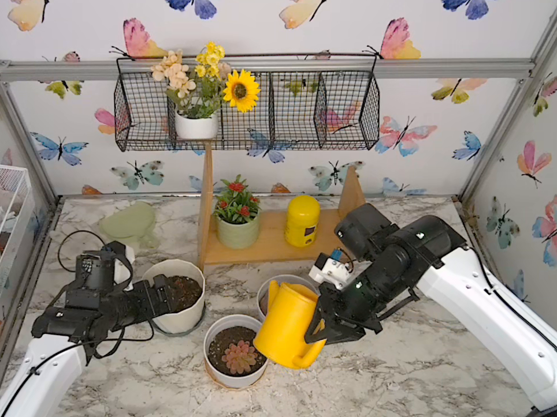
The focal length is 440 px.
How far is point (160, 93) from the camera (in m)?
0.88
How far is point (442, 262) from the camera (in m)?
0.50
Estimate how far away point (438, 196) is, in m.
1.26
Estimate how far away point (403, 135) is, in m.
1.12
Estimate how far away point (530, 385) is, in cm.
45.1
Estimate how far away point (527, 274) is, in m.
1.04
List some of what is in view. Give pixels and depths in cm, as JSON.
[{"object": "pink green succulent", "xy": [238, 357], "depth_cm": 82.4}, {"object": "yellow plastic bottle", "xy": [303, 211], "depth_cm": 96.0}, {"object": "green pot red flowers", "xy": [237, 210], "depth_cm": 93.8}, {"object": "white pot artificial flowers", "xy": [196, 97], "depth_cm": 95.7}, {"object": "white faceted plant pot", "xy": [185, 281], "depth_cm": 96.1}]
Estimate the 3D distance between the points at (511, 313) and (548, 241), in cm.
61.8
